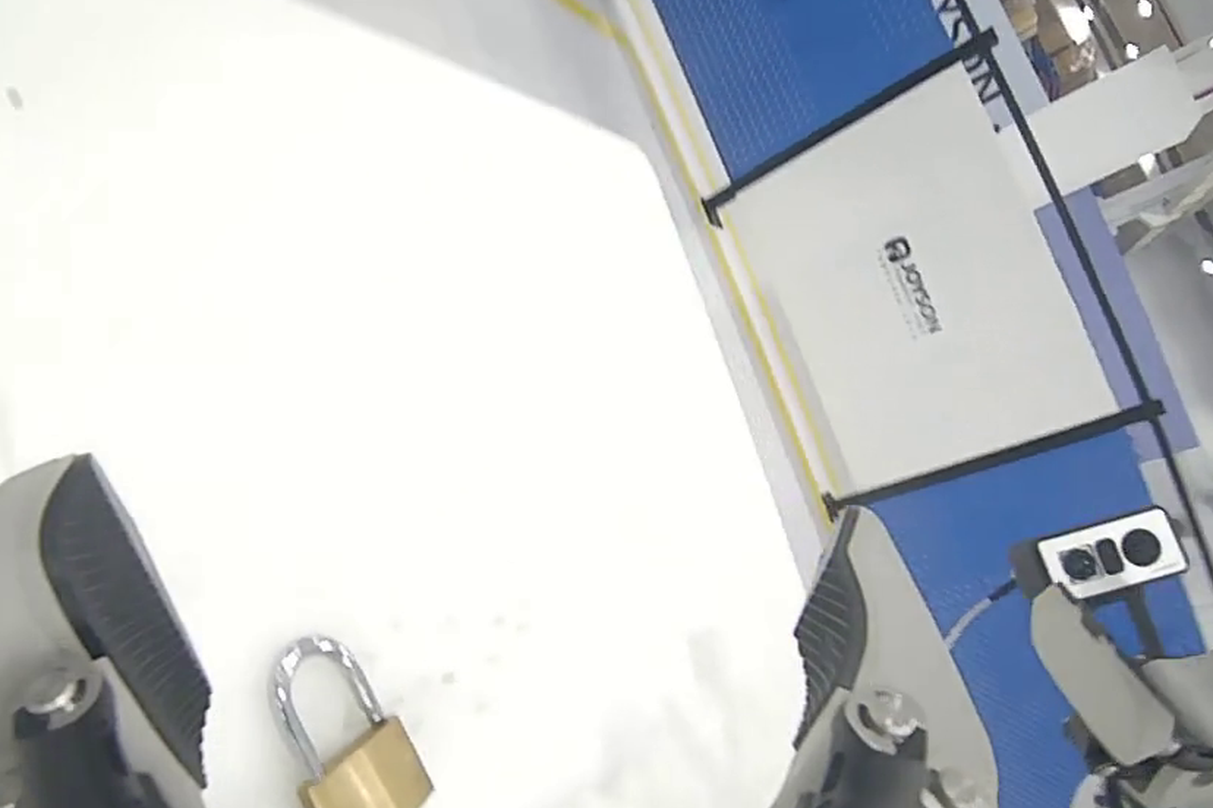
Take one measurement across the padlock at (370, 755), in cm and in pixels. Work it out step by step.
True size ≈ 4.4 cm
Edges: (299, 791), (409, 736)
Size in the image = √((409 − 299)² + (791 − 736)²) = 123 px
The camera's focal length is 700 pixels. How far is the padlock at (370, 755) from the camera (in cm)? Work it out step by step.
Depth = focal length × true size ÷ size in the image = 700 × 4.4 ÷ 123 = 25.0 cm
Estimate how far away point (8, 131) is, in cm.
21.7
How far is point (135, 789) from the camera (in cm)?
7.0
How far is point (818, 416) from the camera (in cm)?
272.3
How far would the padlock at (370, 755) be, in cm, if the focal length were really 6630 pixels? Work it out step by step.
Depth = focal length × true size ÷ size in the image = 6630 × 4.4 ÷ 123 = 237.2 cm
